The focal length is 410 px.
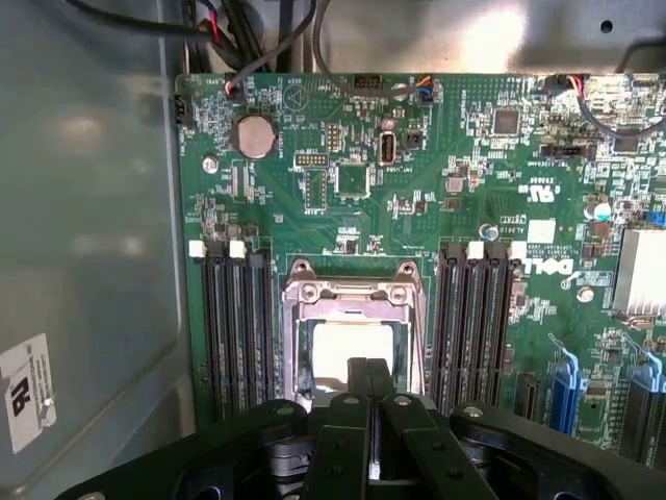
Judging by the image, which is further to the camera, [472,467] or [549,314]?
[549,314]

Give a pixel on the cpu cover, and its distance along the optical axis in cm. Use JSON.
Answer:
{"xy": [348, 295], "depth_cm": 21.3}

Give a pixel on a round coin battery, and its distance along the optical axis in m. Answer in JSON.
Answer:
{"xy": [254, 134], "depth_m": 0.198}

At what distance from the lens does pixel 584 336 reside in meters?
0.216

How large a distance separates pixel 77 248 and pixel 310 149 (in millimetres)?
112

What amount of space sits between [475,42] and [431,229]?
9.5 cm

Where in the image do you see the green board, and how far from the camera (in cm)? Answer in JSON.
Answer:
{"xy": [437, 177], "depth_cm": 20.2}

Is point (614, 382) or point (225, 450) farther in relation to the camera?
point (614, 382)

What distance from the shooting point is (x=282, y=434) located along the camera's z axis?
3.81 inches

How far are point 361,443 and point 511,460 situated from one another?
37 millimetres

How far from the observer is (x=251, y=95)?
0.199 m

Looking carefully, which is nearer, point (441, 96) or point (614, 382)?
point (441, 96)

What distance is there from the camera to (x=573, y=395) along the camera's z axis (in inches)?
8.33

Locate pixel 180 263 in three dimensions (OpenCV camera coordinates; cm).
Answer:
(-8.0, 0.4, 21.4)

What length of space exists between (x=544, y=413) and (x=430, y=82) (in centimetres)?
18.7

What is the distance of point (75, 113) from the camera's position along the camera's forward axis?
13.5 centimetres

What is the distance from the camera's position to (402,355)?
219mm

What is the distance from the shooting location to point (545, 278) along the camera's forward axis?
210mm

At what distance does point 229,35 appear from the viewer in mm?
206

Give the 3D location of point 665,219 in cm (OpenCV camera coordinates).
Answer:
(15.7, -1.7, 19.1)
